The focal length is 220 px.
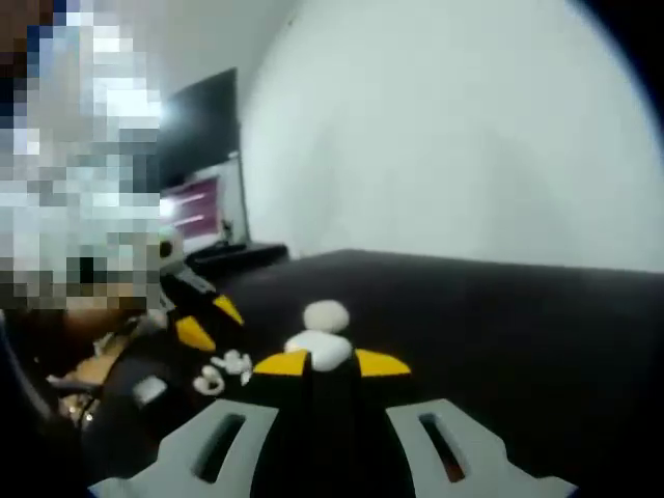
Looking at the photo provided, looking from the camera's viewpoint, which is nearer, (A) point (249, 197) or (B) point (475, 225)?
(B) point (475, 225)

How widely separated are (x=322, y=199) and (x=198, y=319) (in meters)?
0.770

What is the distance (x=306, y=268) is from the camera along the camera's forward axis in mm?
598

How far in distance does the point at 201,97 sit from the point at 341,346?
2.799 feet

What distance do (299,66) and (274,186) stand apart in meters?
0.753

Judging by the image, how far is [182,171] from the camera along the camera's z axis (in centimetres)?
60.4

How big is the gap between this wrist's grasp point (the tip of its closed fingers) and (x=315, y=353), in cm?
5.9

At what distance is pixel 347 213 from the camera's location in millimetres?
809

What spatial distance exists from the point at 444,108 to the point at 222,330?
620 mm

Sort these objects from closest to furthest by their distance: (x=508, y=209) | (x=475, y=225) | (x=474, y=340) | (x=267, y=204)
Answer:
(x=474, y=340) → (x=508, y=209) → (x=475, y=225) → (x=267, y=204)

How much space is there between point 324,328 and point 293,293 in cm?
18.5

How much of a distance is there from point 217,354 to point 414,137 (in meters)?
0.617

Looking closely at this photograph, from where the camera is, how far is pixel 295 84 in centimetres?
89.7

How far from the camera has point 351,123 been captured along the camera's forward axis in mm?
677

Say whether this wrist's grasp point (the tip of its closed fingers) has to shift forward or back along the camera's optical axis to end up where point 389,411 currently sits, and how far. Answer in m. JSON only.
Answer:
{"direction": "back", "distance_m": 0.070}

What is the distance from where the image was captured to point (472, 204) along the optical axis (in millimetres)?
421

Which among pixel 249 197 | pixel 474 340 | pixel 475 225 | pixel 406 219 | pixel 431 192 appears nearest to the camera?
pixel 474 340

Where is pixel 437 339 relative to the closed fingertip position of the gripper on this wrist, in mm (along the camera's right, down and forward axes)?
(91, 30, 56)

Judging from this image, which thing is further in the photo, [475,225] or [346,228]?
[346,228]

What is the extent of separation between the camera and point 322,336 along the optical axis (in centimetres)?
19.4

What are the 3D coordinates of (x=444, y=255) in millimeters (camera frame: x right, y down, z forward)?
(291, 12, 517)

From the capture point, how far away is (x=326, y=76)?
708 mm

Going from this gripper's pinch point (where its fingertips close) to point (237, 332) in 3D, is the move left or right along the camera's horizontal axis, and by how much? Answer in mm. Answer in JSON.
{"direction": "left", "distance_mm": 123}

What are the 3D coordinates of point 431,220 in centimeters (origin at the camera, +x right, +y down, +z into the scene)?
(25.8, -8.0, 53.0)

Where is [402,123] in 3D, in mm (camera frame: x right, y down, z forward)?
(195, -354, 518)

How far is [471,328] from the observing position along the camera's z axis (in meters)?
0.184

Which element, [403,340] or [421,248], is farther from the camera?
[421,248]
